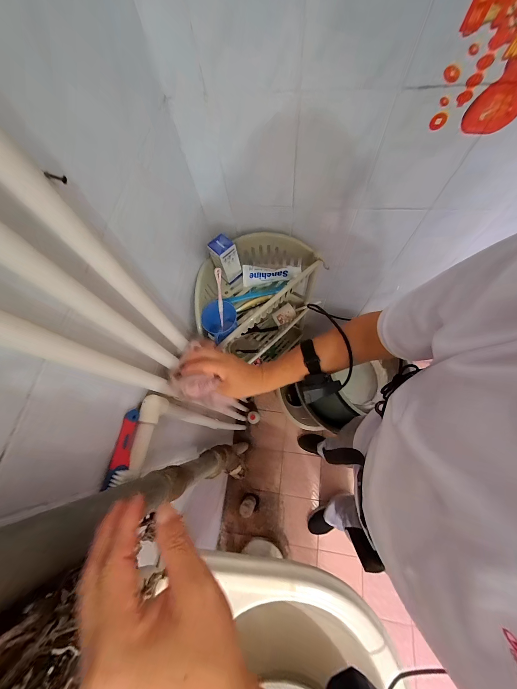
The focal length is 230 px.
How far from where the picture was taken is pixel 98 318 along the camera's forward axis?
0.266 meters

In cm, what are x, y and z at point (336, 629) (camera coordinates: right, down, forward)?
(17.2, 62.9, 51.3)

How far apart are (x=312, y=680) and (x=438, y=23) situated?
1184mm

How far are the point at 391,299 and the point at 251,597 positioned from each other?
3.054 feet

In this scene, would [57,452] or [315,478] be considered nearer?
[57,452]

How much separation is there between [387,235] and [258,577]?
0.854 m

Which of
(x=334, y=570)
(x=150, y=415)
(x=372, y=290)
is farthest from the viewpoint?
(x=334, y=570)

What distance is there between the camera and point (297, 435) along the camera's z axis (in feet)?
4.339

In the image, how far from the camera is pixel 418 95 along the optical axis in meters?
0.350

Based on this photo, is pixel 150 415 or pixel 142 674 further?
pixel 150 415

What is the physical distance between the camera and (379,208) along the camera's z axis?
54.0 cm

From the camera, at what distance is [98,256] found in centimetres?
25.0

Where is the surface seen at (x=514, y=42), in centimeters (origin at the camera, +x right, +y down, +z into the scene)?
(32.7, -38.7, 29.8)

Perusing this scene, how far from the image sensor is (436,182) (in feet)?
1.546

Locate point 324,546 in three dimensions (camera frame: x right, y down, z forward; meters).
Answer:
(0.321, 0.990, 1.139)

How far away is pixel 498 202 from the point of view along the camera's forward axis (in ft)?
1.616

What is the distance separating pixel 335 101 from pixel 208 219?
1.171ft

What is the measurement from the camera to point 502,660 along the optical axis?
0.147 m

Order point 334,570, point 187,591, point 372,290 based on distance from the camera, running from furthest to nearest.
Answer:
point 334,570 → point 372,290 → point 187,591

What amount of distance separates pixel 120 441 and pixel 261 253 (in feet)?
1.858

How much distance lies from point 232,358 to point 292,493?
1144mm

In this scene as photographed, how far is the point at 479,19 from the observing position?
28.9 cm

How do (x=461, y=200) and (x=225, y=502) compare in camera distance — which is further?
(x=225, y=502)
